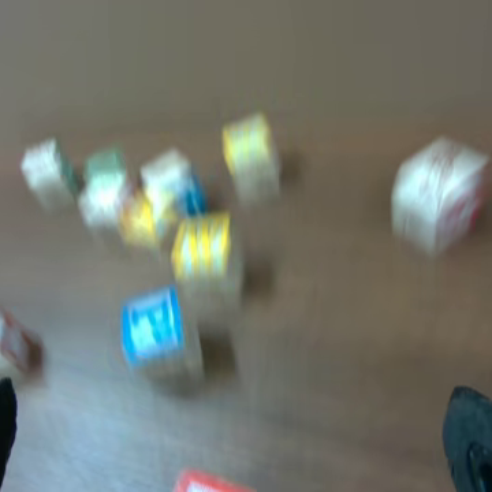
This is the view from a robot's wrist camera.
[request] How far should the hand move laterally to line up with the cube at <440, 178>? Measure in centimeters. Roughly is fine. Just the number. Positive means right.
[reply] +10
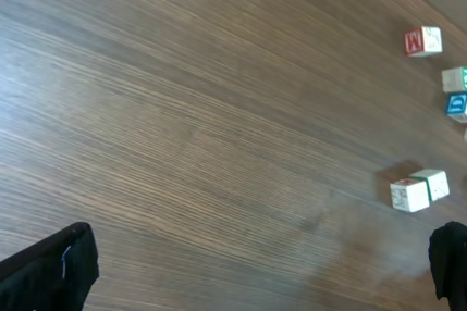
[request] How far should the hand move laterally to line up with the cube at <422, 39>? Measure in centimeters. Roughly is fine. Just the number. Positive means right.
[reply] +19
